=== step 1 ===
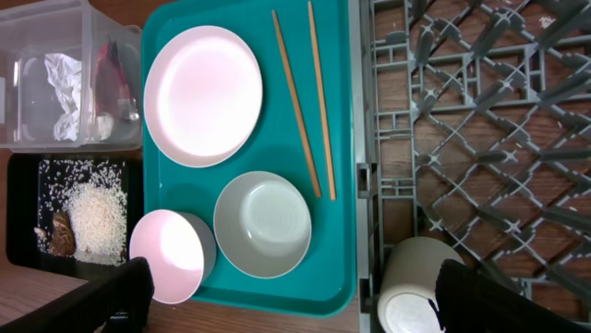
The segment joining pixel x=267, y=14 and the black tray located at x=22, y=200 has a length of fifty-two centimetres.
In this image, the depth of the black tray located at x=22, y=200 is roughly fifty-one centimetres.
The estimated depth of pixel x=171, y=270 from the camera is forty-two centimetres.
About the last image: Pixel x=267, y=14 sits thirty-eight centimetres from the camera.
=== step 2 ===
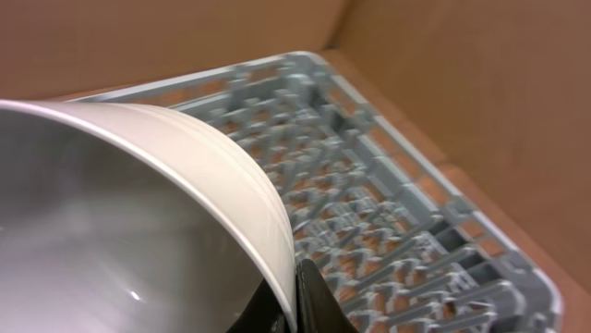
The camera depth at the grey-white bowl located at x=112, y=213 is thirteen centimetres.
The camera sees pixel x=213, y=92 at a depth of forty-one centimetres.
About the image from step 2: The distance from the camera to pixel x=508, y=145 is fifty-three centimetres.
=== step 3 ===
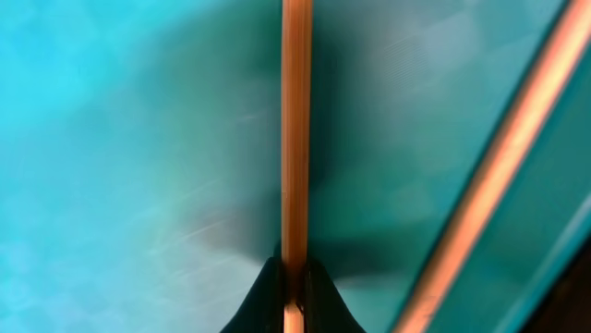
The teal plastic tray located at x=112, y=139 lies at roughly nine centimetres from the camera.
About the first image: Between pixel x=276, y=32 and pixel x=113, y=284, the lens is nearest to pixel x=113, y=284.
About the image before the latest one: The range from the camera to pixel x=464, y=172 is sixty-one centimetres.
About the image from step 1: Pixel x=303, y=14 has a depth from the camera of thirty-six centimetres.
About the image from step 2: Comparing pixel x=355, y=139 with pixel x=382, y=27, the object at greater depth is pixel x=382, y=27.
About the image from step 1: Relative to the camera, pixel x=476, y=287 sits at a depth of eight centimetres.
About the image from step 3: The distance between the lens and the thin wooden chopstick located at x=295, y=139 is eight centimetres.
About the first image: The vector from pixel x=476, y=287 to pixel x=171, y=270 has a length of forty-two centimetres.
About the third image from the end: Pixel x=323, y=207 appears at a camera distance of thirty-six centimetres.
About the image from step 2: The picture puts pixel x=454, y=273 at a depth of forty-one centimetres.
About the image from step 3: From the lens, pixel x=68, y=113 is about eight centimetres away.
